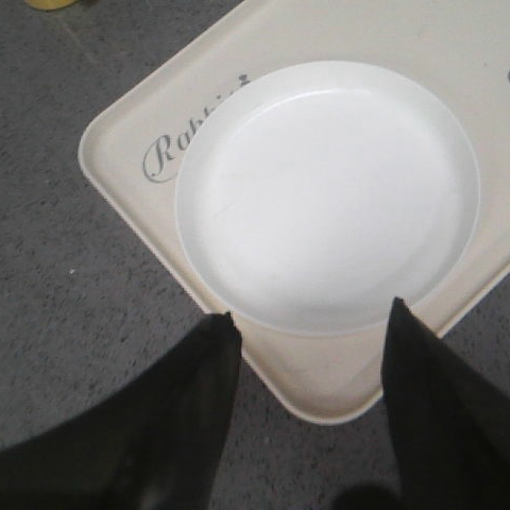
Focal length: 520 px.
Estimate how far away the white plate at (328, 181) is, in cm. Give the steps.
Real size: about 18.0 cm
Edges: (196, 271), (457, 121)
Size in the image = sqrt((457 - 196)^2 + (271 - 121)^2) = 301 px
Distance from the camera = focal length * real size / size in the image = 520 * 18.0 / 301 = 31.1 cm
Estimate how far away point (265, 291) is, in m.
0.308
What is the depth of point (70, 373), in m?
0.312
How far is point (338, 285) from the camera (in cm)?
30.5
